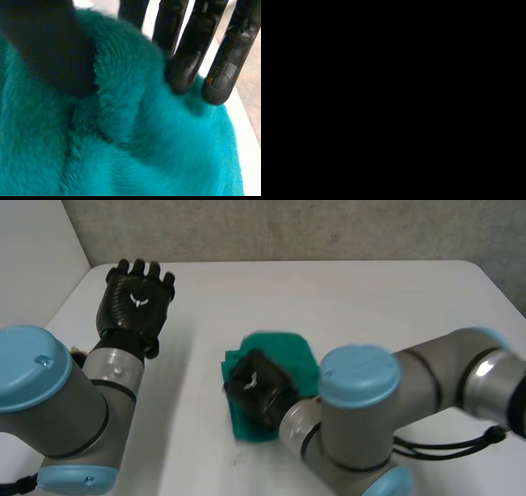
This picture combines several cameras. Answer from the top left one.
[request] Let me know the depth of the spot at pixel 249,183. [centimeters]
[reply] About 44.6 centimeters.
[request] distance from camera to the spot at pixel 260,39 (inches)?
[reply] Its depth is about 27.6 inches.
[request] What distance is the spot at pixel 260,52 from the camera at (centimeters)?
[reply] I'd estimate 69.0 centimeters.
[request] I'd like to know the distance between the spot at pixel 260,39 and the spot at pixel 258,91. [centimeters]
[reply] 15.9 centimeters
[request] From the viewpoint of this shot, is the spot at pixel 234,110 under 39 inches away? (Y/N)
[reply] Y
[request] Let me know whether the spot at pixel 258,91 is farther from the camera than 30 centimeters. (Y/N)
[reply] Y
